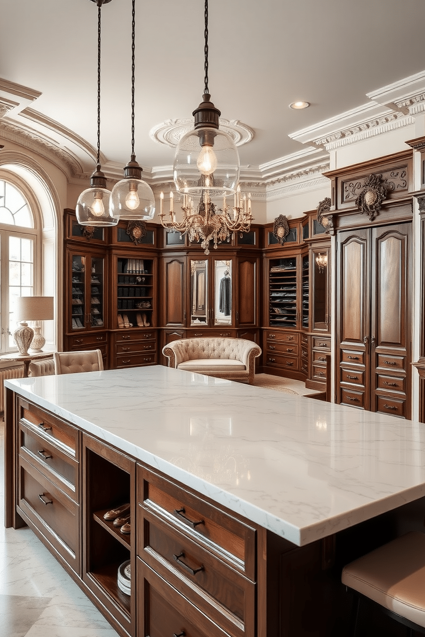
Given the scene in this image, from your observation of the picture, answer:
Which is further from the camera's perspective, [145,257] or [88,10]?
[145,257]

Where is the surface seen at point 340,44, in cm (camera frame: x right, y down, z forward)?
(99, -213, 373)

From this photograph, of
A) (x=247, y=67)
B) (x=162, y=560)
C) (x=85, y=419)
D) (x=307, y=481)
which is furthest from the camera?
(x=247, y=67)

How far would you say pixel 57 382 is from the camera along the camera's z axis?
2.80 meters

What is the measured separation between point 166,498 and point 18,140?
5280 mm

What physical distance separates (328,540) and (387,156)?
397 cm

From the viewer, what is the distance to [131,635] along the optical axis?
174 centimetres

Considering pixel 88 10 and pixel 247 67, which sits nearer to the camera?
pixel 88 10

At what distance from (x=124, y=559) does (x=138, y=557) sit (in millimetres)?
531

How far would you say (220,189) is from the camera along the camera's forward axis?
1808mm

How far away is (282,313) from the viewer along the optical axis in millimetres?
8112

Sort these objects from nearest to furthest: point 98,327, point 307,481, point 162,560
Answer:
point 307,481
point 162,560
point 98,327

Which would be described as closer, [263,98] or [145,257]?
[263,98]

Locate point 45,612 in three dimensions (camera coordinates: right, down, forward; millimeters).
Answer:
(-743, 1314, 2130)

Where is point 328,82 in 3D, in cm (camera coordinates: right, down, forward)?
(106, -216, 439)

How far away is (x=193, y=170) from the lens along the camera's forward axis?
177 cm

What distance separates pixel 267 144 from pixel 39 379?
15.3 ft

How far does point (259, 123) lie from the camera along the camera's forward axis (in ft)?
18.0

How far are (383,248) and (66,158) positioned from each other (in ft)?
14.2

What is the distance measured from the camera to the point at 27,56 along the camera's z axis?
3.91 meters

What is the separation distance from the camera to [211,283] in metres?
8.10

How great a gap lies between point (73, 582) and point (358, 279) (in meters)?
3.60

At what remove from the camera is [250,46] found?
3771 mm
